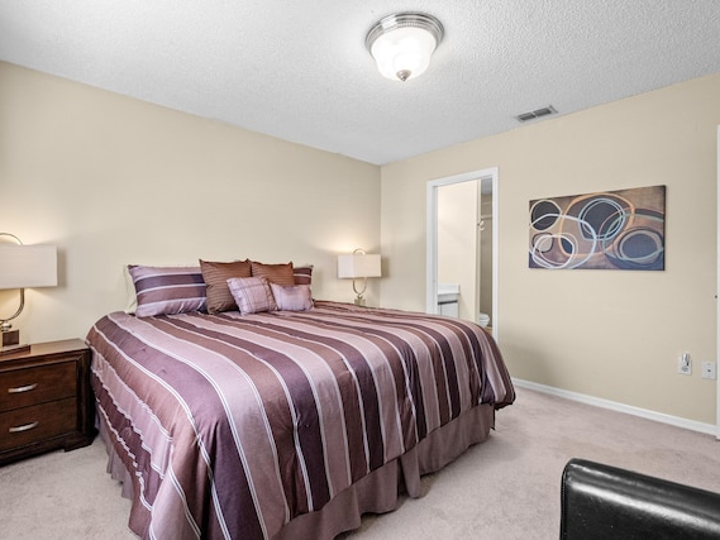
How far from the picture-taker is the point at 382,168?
4.86 meters

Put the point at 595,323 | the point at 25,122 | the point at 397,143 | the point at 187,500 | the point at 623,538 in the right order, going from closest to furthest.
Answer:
the point at 623,538
the point at 187,500
the point at 25,122
the point at 595,323
the point at 397,143

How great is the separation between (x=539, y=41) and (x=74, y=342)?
350cm

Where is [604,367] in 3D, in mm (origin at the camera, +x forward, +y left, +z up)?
(3050, -1983, -795)

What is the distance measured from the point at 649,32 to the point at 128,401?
10.6 feet

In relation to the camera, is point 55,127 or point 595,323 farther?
point 595,323

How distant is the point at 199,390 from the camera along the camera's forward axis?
3.82 ft

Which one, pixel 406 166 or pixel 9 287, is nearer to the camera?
pixel 9 287

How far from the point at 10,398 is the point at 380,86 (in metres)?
3.02

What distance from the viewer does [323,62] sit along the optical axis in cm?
236

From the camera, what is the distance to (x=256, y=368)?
1.33 meters

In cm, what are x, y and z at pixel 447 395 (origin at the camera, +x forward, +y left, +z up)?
(195, -46, -66)

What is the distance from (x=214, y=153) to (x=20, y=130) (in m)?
1.32

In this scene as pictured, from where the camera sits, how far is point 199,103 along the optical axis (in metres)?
2.90

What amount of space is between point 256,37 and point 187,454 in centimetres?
214

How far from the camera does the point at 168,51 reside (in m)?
2.20

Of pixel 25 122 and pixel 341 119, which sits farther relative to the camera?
pixel 341 119

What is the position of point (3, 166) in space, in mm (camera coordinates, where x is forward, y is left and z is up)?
(2276, 2304, 669)

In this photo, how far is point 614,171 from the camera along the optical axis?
298 cm

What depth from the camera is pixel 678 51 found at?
7.50 ft

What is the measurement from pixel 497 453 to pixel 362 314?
1202 millimetres

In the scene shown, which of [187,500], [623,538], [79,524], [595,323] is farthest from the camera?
[595,323]

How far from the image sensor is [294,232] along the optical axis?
3901 mm
